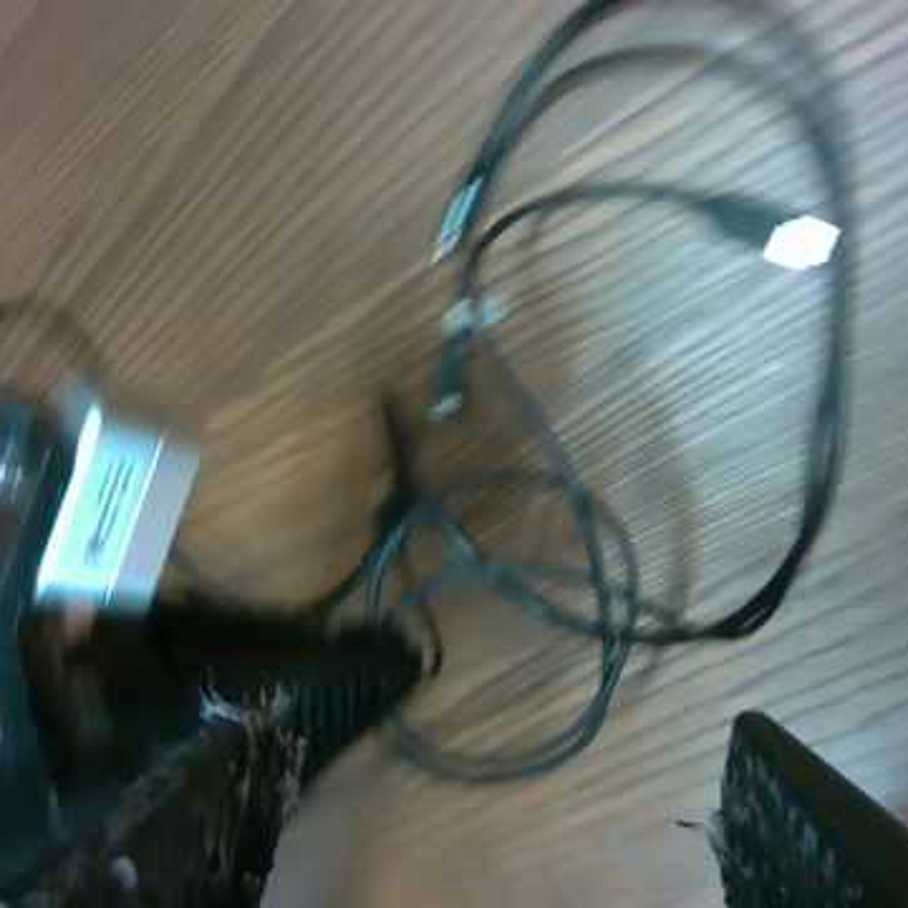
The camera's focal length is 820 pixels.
Hand cam up/down from the tool axis for the white-tipped plug seen at (805, 238) = up
the white-tipped plug seen at (805, 238) left or right of hand = right
